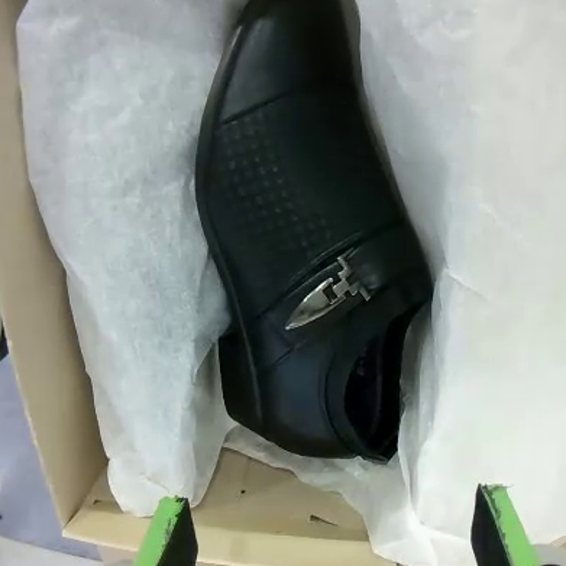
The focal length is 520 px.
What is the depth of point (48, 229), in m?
0.251
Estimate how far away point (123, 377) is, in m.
0.264
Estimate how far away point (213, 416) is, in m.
0.315
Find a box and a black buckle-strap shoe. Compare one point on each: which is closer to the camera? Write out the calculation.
Box: pixel (280, 537), depth ≈ 29.9 cm
Black buckle-strap shoe: pixel (314, 246), depth ≈ 23.5 cm
Comparison: 23.5 < 29.9
Closer to the camera: black buckle-strap shoe
